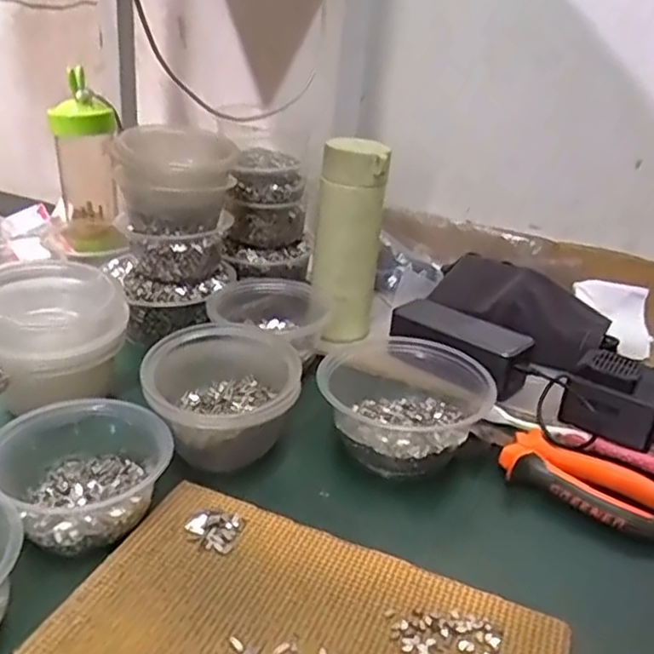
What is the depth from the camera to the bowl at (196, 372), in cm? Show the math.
Opposite edges: (141, 387), (301, 387)
True span across the view ≈ 12.4 cm
Span in the image = 301 - 141 = 160 px
Focal length ≈ 670 px
Depth = focal length × true span / span in the image = 670 × 12.4 / 160 = 51.9 cm
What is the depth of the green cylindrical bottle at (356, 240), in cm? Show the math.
Opposite edges: (360, 138), (337, 343)
True span across the view ≈ 20.6 cm
Span in the image = √((360 - 337)² + (343 - 138)²) = 206 px
Depth = focal length × true span / span in the image = 670 × 20.6 / 206 = 67.0 cm
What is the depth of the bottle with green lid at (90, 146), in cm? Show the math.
Opposite edges: (74, 66), (99, 252)
True span across the view ≈ 22.8 cm
Span in the image = √((99 - 74)² + (252 - 66)²) = 188 px
Depth = focal length × true span / span in the image = 670 × 22.8 / 188 = 81.3 cm
